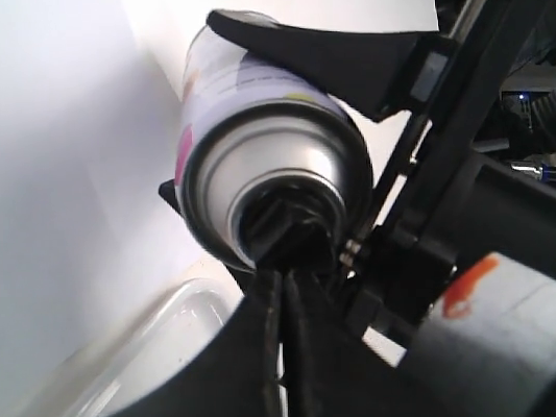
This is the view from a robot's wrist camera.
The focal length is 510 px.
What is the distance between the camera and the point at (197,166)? 5.3in
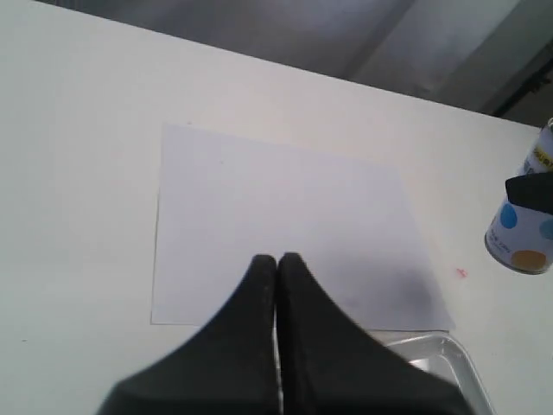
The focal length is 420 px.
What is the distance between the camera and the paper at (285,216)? 18.6in
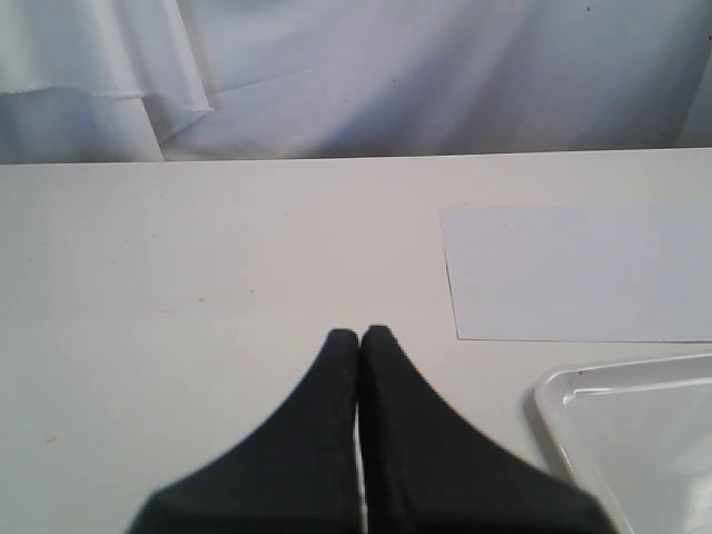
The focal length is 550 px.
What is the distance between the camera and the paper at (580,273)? 19.3in
